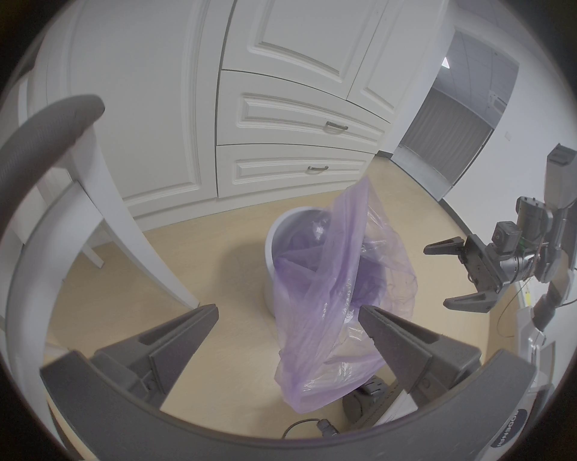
- I need to know which is nearer the camera, the surface at (252, 96) or the surface at (174, 113).
- the surface at (174, 113)
- Assess if the surface at (410, 215) is at a larger distance from the camera than the surface at (177, 252).
- yep
- Give me the depth of the surface at (258, 139).
- about 0.399 m
- how far away is the surface at (166, 212) from the camera in this shot
- about 0.418 m
- Tell me how far into the scene the surface at (251, 287) sits, measured from the camera.
- about 0.420 m
